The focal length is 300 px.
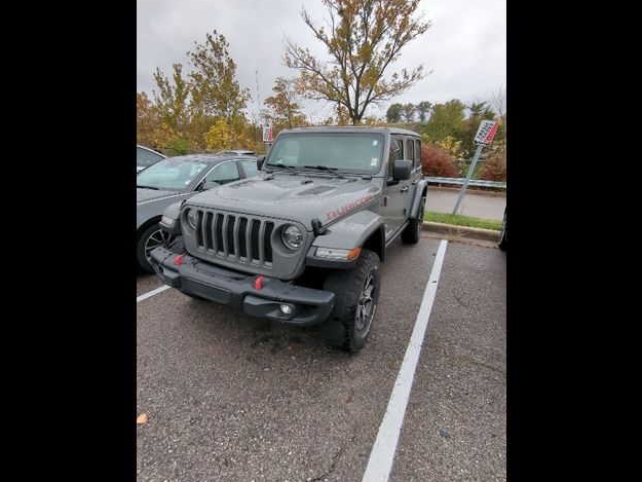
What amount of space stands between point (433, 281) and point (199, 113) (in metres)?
14.4

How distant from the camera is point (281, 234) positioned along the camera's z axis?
2244 millimetres

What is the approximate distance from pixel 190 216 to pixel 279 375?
60.7 inches

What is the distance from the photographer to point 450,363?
8.45 ft

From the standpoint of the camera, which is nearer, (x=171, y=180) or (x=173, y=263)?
(x=173, y=263)

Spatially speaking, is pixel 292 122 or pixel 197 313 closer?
pixel 197 313

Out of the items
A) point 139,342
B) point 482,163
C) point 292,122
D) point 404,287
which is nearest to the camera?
point 139,342

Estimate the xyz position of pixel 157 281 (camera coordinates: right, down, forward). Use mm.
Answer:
(-2117, 519, 3946)

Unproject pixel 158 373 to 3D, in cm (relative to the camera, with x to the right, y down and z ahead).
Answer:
(-128, 104, 240)

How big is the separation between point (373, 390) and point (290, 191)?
1757mm

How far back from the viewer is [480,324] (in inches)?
124

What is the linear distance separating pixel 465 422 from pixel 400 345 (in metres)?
0.84

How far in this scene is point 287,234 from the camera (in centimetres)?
224

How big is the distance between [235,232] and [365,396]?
154 cm

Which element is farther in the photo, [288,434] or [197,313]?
[197,313]

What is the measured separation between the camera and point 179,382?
7.58ft

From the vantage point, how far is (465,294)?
381cm

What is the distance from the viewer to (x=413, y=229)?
17.5ft

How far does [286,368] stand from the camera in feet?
8.07

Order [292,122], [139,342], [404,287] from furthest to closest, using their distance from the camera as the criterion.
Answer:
[292,122] → [404,287] → [139,342]

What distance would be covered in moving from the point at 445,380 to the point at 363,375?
640 millimetres

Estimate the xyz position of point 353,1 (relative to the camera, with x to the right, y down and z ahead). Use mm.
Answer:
(1497, -10898, 13778)

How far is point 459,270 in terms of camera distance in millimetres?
4522
